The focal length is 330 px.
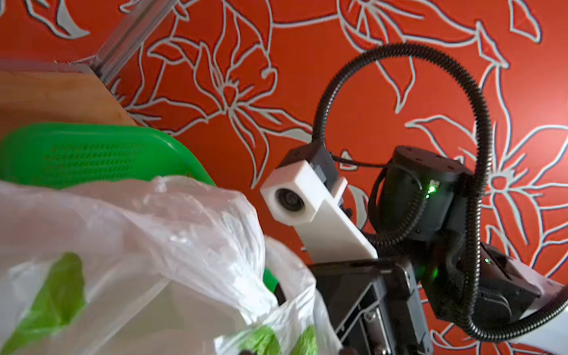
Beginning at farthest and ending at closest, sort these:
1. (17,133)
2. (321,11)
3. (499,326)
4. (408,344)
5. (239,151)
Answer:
(239,151) → (321,11) → (17,133) → (499,326) → (408,344)

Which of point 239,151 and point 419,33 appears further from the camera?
point 239,151

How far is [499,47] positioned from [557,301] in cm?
43.2

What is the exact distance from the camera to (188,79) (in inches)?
25.74

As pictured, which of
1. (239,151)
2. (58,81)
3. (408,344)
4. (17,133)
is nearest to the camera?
(408,344)

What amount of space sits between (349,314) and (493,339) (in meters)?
0.137

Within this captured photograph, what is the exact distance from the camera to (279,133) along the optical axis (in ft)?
2.118

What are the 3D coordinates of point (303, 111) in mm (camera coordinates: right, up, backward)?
(38, 118, -626)

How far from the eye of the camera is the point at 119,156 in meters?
0.426

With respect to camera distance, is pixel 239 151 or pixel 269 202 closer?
pixel 269 202

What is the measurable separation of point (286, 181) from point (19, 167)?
234 mm

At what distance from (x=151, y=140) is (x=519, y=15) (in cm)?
60.2

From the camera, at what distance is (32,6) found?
453 mm

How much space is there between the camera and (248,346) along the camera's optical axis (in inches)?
5.57

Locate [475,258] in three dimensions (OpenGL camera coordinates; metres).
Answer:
(0.140, -0.056, -0.234)

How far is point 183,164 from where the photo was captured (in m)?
0.492

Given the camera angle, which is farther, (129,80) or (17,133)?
(129,80)

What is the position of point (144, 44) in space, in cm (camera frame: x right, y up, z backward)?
(-26.8, 24.2, -65.2)

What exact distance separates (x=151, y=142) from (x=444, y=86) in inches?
19.18

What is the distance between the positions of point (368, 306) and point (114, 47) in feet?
2.106

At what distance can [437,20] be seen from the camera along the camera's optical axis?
54.6cm

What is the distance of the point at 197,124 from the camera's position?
673mm

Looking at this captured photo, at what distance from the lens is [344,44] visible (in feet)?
1.915
